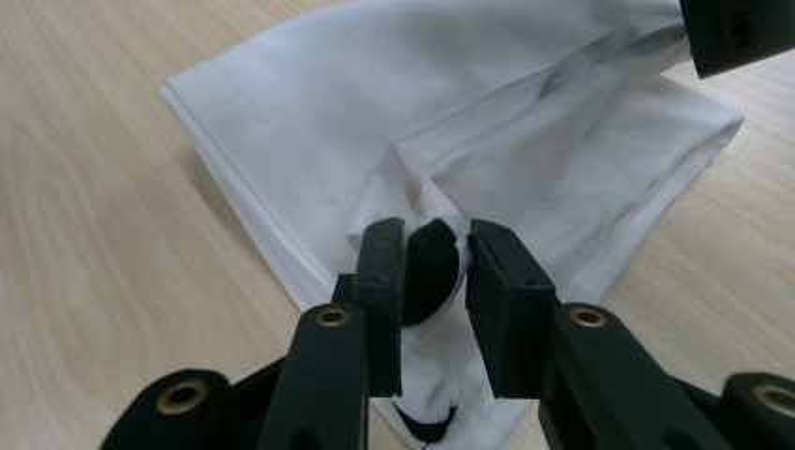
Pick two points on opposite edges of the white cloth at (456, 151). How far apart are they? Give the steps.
Real size ≈ 21.0 cm
Opposite edges: (203, 158), (722, 144)
Size in pixels = √((722 − 203)² + (158 − 144)²) = 519 px
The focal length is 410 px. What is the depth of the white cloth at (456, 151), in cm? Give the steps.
Depth = focal length × real size / size in pixels = 410 × 21.0 / 519 = 16.6 cm
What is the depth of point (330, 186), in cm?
15.1
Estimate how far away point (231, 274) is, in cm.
15.4
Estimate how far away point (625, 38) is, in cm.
16.3
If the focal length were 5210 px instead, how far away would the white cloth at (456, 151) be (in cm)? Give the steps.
Depth = focal length × real size / size in pixels = 5210 × 21.0 / 519 = 210.8 cm
